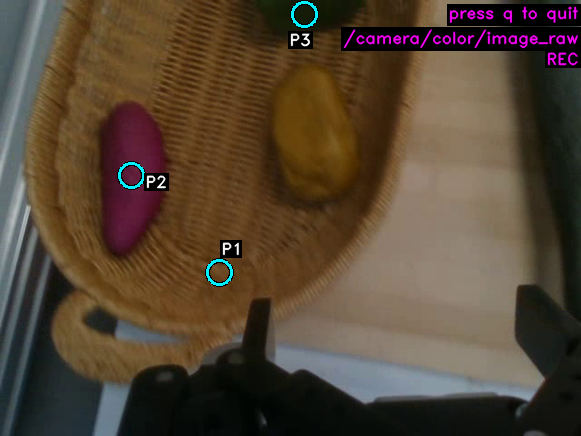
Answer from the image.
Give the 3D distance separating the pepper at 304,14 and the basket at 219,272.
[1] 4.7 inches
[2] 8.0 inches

[2]

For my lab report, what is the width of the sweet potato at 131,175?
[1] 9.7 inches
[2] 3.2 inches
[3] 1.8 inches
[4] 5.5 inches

[3]

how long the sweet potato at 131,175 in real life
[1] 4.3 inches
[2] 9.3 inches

[1]

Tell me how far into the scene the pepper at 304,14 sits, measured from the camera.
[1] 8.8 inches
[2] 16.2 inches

[2]

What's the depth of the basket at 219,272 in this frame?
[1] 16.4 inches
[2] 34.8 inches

[1]

